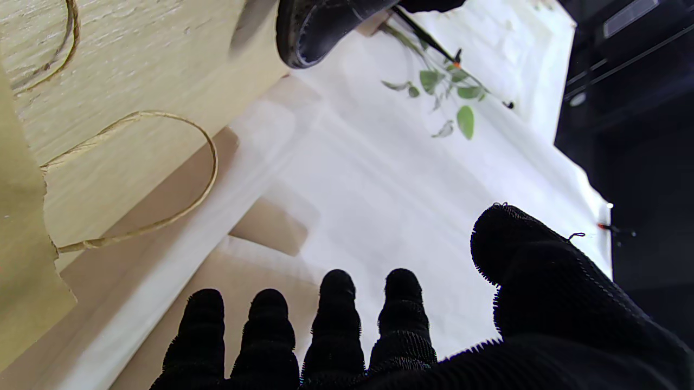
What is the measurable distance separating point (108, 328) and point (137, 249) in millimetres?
117

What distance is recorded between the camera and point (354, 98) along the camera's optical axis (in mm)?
803

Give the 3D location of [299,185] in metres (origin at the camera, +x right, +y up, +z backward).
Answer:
(-0.078, 0.025, -0.627)

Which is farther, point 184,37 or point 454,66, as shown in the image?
point 454,66

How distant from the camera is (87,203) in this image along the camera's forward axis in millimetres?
361

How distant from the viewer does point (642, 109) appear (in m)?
2.496

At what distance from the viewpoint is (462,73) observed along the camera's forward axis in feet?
3.478

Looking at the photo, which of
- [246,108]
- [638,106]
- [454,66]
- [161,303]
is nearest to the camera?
[161,303]

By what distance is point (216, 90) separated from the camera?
449mm

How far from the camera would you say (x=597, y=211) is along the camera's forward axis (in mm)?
1039

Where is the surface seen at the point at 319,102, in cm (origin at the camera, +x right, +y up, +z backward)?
(-4.1, 24.1, -75.1)

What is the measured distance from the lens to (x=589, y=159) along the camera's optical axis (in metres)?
2.687

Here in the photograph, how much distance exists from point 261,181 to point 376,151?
1.006 ft

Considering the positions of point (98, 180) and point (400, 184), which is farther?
point (400, 184)

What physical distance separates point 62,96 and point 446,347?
71.4 cm

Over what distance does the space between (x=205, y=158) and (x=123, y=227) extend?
0.598 feet

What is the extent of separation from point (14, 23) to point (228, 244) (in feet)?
1.352

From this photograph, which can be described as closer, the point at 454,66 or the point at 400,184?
the point at 400,184

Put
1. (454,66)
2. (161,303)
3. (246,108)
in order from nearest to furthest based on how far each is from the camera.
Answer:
(161,303), (246,108), (454,66)

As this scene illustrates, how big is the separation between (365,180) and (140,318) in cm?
49.6

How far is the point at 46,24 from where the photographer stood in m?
0.172

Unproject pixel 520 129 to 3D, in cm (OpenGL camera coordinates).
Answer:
(66.7, 24.6, -106.2)

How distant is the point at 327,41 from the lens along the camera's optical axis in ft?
1.217
